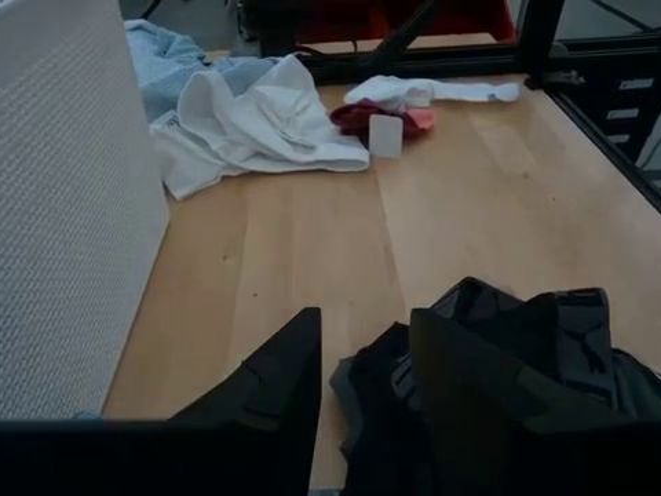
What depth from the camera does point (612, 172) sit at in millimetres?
456

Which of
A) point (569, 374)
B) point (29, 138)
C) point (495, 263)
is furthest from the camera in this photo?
point (495, 263)

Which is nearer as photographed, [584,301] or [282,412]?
[282,412]

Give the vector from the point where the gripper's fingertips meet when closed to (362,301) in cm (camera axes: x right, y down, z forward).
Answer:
(1.6, 2.1, 23.5)

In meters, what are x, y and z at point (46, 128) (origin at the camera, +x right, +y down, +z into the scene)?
(-0.142, -0.059, 0.220)

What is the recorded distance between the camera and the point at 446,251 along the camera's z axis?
38.2cm

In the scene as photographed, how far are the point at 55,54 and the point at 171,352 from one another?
198mm

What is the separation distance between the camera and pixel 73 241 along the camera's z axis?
245 mm

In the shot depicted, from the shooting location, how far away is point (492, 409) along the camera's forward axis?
0.214 ft

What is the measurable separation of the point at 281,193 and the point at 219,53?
1.354ft

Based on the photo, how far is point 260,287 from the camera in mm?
360

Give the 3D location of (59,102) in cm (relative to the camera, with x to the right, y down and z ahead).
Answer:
(-14.3, -7.7, 23.2)

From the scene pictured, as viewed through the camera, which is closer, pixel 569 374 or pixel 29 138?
pixel 29 138

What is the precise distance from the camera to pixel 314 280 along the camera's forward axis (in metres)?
0.363

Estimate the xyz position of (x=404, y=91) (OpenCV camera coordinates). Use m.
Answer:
(0.093, -0.199, 0.568)

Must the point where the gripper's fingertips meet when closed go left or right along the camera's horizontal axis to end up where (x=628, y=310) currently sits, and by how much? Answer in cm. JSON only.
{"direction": "right", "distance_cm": 21.0}

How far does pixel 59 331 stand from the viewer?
231 millimetres

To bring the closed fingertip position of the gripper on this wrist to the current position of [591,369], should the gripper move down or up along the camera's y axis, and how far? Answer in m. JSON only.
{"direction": "down", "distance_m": 0.051}

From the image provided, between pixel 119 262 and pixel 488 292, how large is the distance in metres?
0.257

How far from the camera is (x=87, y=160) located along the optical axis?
262 mm

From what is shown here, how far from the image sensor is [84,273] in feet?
0.844

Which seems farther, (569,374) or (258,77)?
(258,77)

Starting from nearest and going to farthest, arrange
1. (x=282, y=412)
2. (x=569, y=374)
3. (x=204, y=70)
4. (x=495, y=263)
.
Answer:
(x=282, y=412) → (x=569, y=374) → (x=495, y=263) → (x=204, y=70)

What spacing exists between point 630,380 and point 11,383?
321 mm

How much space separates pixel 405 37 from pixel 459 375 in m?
0.635

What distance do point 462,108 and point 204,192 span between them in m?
0.344

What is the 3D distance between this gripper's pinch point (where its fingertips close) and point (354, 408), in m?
0.150
